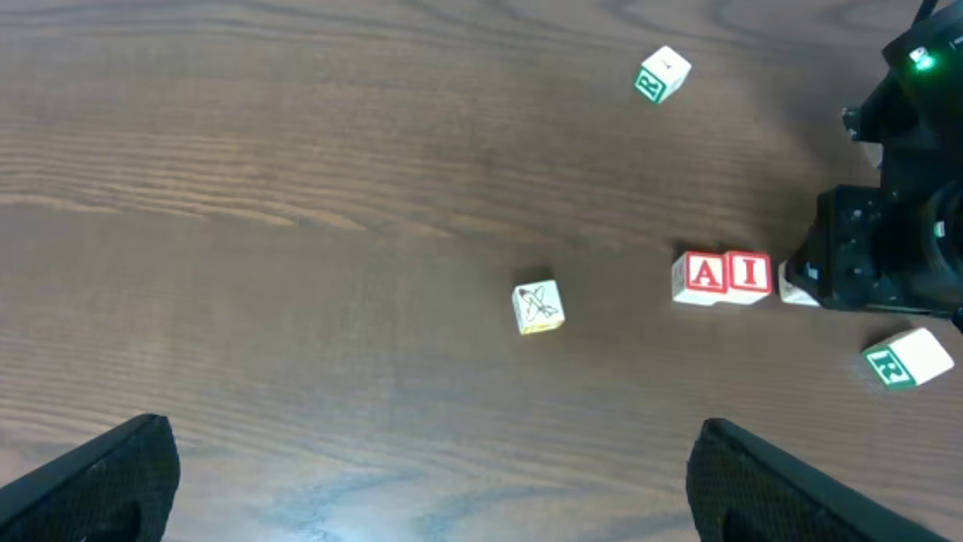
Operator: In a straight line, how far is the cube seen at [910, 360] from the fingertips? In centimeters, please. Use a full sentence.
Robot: The separation between the fingertips and the cube seen at [910, 360] measures 43.0 centimeters.
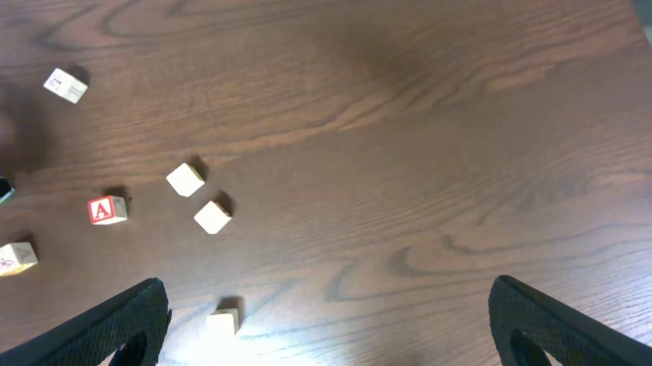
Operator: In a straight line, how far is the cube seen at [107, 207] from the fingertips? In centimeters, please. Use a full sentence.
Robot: The separation between the fingertips and the cube seen at [107, 207] measures 42.2 centimeters.
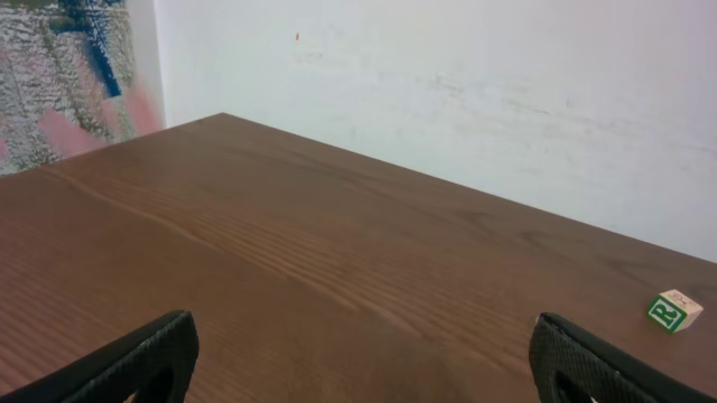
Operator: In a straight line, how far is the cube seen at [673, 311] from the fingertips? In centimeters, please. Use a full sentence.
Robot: The separation between the fingertips and the cube seen at [673, 311] measures 43.3 centimeters.
